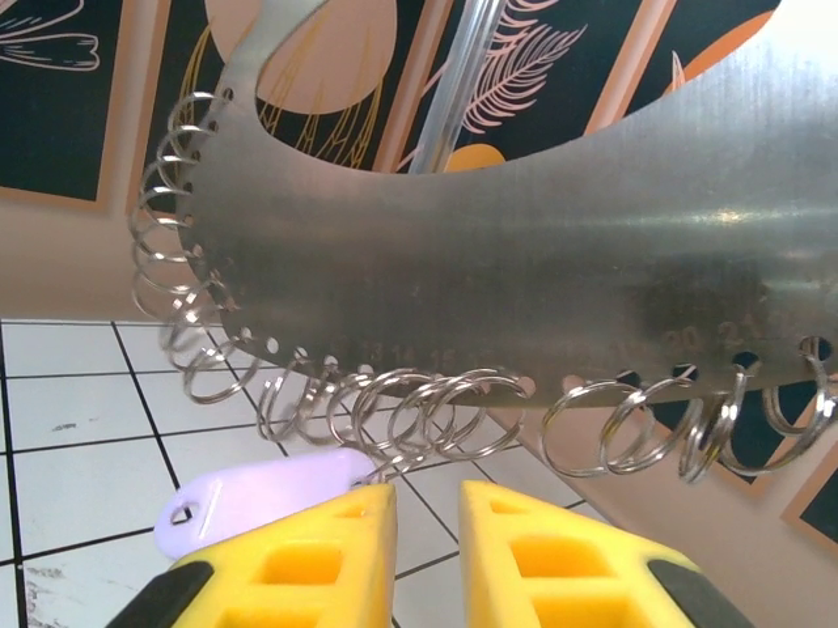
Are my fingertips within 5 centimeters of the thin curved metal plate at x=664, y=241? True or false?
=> False
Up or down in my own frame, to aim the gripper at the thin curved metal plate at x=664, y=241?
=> Up
